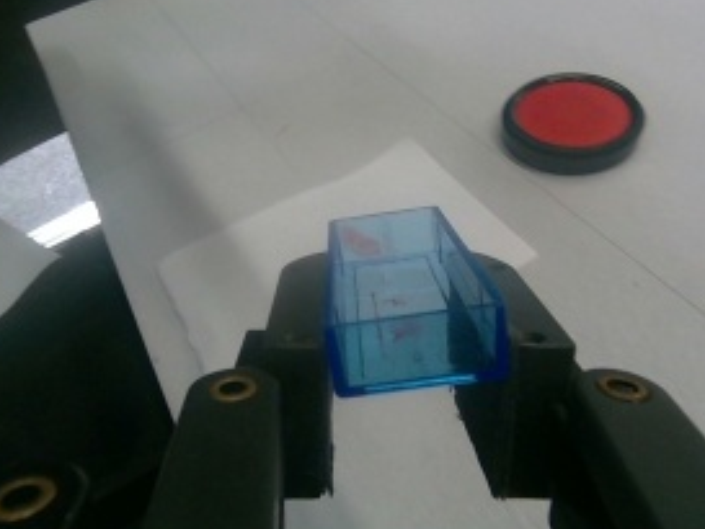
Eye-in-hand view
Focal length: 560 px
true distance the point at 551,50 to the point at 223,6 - 26 cm
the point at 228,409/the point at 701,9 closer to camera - The point at 228,409
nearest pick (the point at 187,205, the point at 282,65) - The point at 187,205
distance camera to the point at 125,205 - 32 cm
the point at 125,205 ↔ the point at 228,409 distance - 28 cm
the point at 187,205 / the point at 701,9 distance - 33 cm
